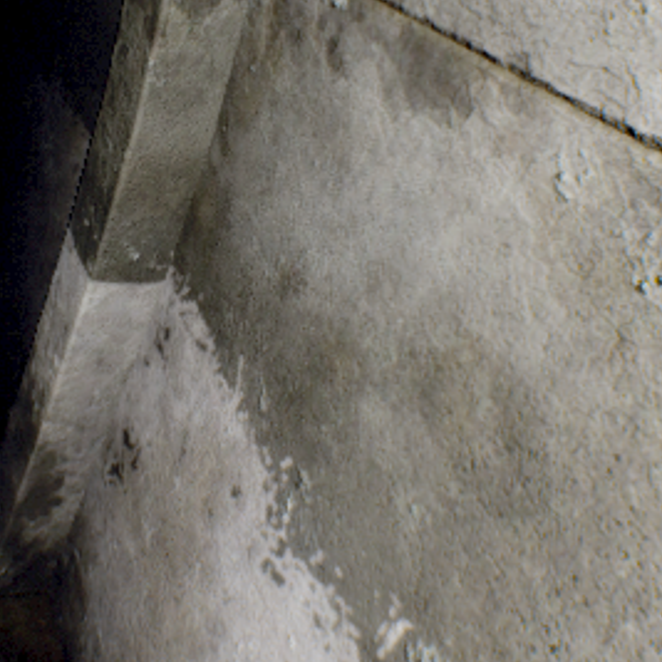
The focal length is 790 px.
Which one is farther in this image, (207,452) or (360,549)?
(207,452)

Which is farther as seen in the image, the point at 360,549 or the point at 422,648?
the point at 360,549

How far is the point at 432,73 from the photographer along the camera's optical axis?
132 cm

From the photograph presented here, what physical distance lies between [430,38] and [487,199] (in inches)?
11.4

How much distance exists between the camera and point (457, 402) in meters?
1.37

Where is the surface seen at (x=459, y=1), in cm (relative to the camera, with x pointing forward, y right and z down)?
(124, 20, -52)

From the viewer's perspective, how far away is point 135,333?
7.45 feet

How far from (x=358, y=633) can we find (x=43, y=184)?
7.28 ft

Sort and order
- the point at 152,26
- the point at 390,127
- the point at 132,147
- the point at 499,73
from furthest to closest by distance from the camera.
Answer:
the point at 132,147
the point at 152,26
the point at 390,127
the point at 499,73

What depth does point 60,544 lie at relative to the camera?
2.69 meters

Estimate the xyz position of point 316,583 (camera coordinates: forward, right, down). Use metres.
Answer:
(1.67, -0.05, 0.47)

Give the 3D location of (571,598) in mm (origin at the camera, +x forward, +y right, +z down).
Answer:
(1230, 301, 337)

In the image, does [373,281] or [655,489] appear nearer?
[655,489]

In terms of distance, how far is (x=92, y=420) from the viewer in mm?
2406

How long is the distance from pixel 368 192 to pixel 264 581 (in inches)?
34.0

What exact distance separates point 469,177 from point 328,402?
55 cm

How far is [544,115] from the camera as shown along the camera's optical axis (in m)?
1.15

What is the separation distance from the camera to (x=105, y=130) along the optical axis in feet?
6.56

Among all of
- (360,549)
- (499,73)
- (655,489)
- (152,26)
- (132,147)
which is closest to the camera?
(655,489)

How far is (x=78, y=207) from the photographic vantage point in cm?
216

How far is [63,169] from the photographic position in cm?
289

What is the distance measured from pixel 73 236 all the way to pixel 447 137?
1273 mm

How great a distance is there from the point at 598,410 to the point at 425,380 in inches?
12.6
